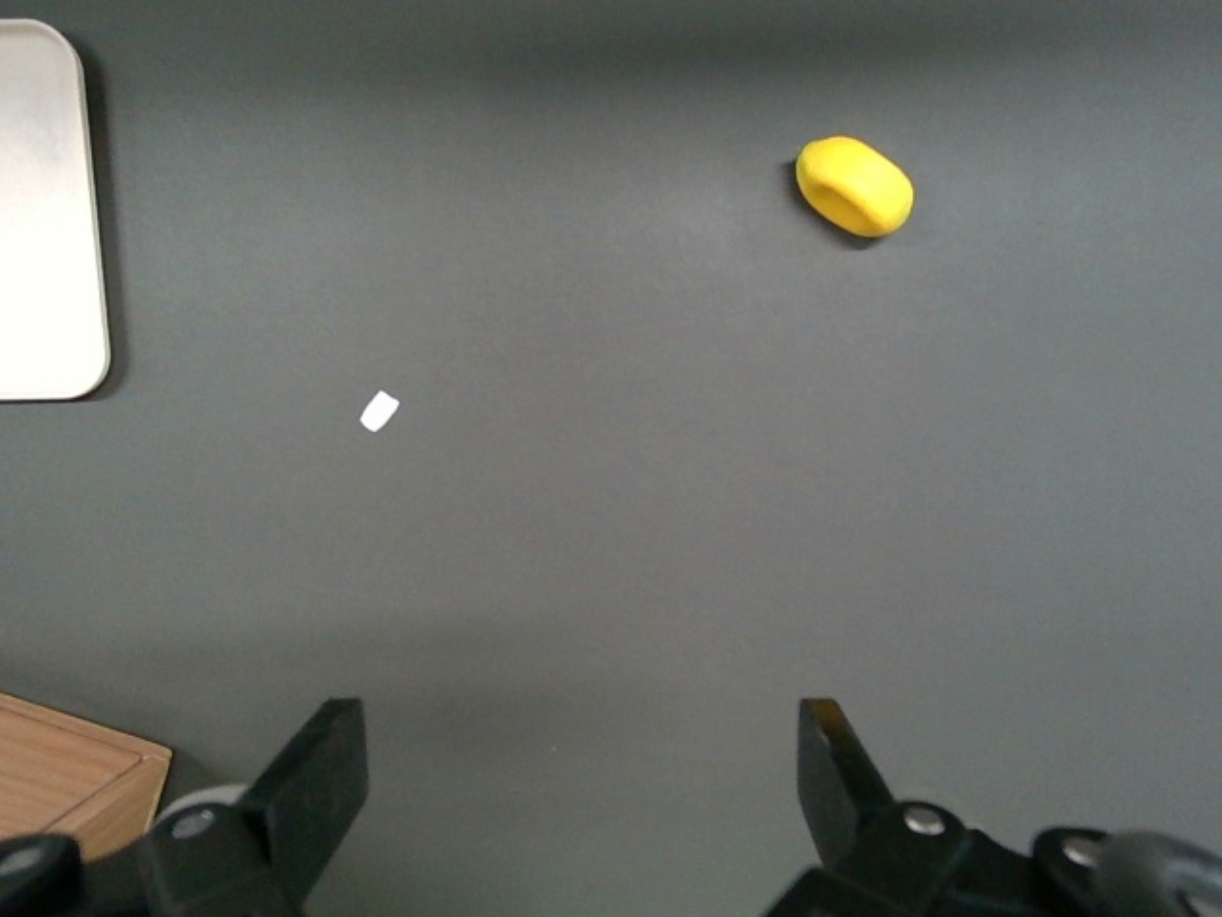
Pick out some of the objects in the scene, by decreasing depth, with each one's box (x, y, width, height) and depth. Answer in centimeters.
- small white rectangular piece: [361, 392, 38, 40], 55.1 cm
- small white rectangular piece: [0, 19, 109, 382], 54.4 cm
- brown wooden box: [0, 693, 172, 167], 51.3 cm
- yellow lemon: [796, 136, 119, 101], 49.8 cm

